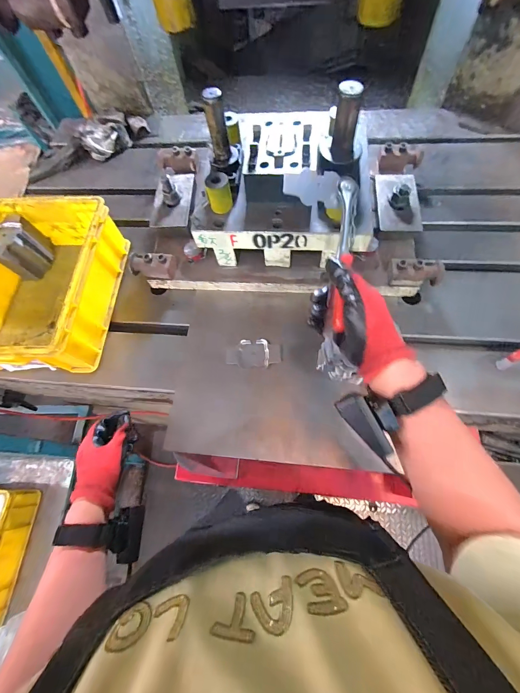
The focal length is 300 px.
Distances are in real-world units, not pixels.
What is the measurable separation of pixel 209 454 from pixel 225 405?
91mm

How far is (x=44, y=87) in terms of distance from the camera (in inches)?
51.05

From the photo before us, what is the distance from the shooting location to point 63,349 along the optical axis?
52.5 centimetres

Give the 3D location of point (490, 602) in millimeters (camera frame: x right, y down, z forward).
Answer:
(174, 193, 227)

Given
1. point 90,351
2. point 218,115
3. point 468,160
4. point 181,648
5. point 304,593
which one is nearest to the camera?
point 181,648

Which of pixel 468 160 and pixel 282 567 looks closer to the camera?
pixel 282 567

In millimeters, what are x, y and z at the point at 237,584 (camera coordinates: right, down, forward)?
(-17, 182, 231)

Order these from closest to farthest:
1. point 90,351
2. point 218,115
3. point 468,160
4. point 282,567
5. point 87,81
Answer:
point 282,567 → point 218,115 → point 90,351 → point 468,160 → point 87,81

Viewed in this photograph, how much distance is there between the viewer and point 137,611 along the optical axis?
0.225m

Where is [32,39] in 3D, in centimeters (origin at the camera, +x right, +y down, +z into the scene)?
(-90.9, -122.3, 120.4)

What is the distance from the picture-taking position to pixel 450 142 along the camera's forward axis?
845 millimetres

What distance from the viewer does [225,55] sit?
5.362ft

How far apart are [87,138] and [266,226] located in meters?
0.691

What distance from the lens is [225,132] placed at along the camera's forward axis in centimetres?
53.9

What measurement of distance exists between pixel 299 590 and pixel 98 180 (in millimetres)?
1082

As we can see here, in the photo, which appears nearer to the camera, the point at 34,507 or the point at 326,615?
the point at 326,615

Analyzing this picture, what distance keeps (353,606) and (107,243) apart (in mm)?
714

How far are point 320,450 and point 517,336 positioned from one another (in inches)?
16.23

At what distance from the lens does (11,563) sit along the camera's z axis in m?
0.962

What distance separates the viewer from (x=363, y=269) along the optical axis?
2.048 ft

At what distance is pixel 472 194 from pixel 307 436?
726mm

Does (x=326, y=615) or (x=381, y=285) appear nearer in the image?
(x=326, y=615)

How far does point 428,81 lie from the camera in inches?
39.38
